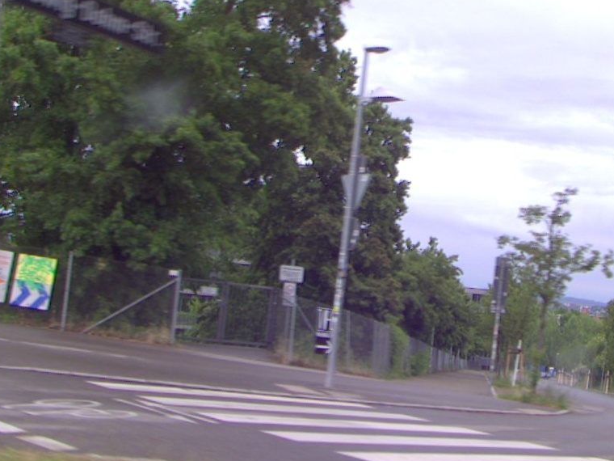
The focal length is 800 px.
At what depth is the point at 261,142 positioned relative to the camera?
68.3 feet

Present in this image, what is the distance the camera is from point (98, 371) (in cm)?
1195

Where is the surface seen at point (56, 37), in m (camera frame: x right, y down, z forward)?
(-1.29, -0.96, 4.43)

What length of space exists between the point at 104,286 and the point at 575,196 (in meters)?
12.2

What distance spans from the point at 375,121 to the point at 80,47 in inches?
1221

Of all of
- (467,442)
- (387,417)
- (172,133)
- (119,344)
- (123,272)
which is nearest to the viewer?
(467,442)

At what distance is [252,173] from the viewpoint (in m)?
21.6

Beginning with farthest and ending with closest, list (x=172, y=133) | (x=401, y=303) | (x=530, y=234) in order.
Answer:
(x=401, y=303) > (x=530, y=234) > (x=172, y=133)

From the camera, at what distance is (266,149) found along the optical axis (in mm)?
20831

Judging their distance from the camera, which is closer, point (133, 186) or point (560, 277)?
point (133, 186)

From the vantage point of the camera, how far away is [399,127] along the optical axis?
36.4 m

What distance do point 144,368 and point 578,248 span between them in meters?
12.9

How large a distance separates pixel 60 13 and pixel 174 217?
14.5 meters

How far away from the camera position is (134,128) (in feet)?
54.1

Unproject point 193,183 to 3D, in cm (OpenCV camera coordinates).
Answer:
(-244, -98, 1805)

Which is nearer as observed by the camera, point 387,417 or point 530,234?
point 387,417

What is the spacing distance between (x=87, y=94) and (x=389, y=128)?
69.2 ft

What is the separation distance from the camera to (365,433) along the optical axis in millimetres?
9891

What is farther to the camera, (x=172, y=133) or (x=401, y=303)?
(x=401, y=303)

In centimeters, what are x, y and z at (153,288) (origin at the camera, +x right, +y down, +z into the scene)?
(-341, 128, 1853)

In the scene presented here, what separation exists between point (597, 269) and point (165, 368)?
12.9 metres

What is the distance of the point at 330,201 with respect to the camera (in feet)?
105

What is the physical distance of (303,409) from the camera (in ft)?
37.2
